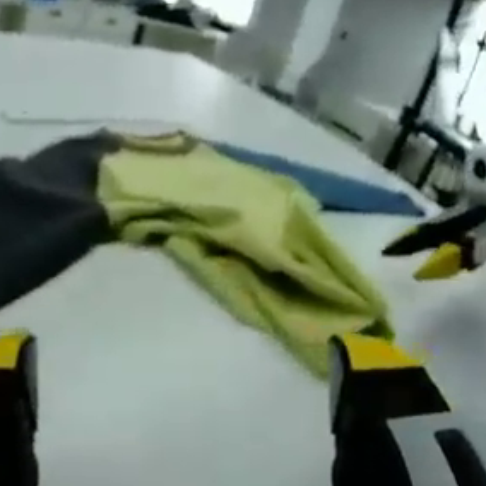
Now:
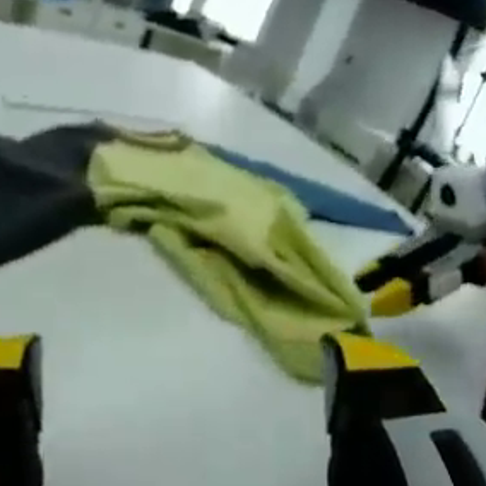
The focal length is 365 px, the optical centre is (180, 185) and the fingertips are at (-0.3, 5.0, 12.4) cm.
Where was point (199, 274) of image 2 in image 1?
[219, 283]
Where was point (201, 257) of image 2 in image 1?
[219, 266]
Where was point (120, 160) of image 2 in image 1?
[129, 171]
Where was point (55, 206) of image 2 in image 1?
[71, 227]
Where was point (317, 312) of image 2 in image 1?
[339, 310]
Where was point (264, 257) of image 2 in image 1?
[282, 260]
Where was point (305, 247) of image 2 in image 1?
[321, 244]
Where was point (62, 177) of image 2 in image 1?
[72, 195]
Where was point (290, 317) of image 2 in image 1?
[311, 318]
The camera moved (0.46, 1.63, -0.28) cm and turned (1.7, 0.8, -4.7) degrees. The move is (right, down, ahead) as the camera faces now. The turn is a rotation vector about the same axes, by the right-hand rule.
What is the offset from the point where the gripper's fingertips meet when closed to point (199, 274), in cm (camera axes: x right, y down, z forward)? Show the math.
Same point in image 1: (219, 283)
Lens distortion: too large to triangulate
Estimated depth ≈ 26.2 cm
Right of the camera = (x − centre x) × depth ÷ focal length = (199 − 180) × 26.2 ÷ 365 = 1.4 cm
Down from the camera = (y − centre y) × depth ÷ focal length = (274 − 185) × 26.2 ÷ 365 = 6.4 cm
From the fingertips = (right, down, depth) − fingertips = (1.4, 6.4, 26.2) − (-0.3, 5.0, 12.4) = (1.7, 1.4, 13.8) cm
Between the fingers? no
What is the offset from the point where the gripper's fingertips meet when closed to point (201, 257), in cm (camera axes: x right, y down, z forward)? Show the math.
Same point in image 1: (219, 266)
Lens distortion: small
Without the rotation = (219, 266) rotated by (-1.7, -0.8, 4.7) degrees = (207, 280)
Disparity in y = 280 − 257 = 23 px
Pixels from centre = 280 − 185 = 95 px
Depth = (focal length × move down − pixels from centre × move ahead) ÷ disparity = (365 × 1.63 − 95 × (-0.28)) ÷ 23 = (594.95 − (-26.6)) ÷ 23 = 621.55 ÷ 23 = 27.0 cm
Right of the camera = (x − centre x) × depth ÷ focal length = (201 − 180) × 27.0 ÷ 365 = 1.6 cm
Down from the camera = (y − centre y) × depth ÷ focal length = (257 − 185) × 27.0 ÷ 365 = 5.3 cm
From the fingertips = (right, down, depth) − fingertips = (1.6, 5.3, 27.0) − (-0.3, 5.0, 12.4) = (1.9, 0.3, 14.6) cm
Between the fingers? no
